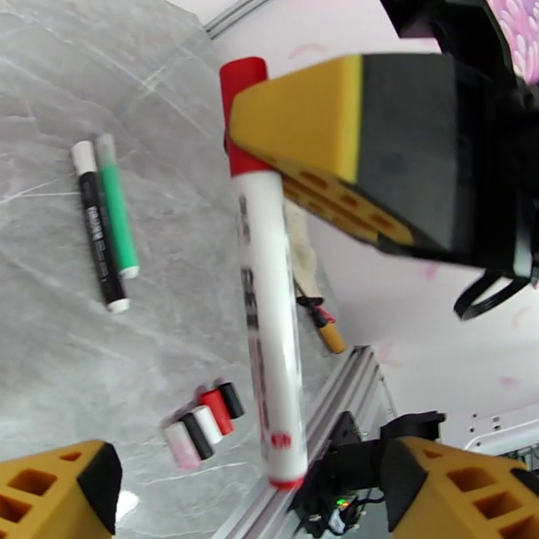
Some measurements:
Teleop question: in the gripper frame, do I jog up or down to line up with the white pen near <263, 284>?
Up
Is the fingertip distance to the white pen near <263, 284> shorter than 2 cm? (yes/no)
No
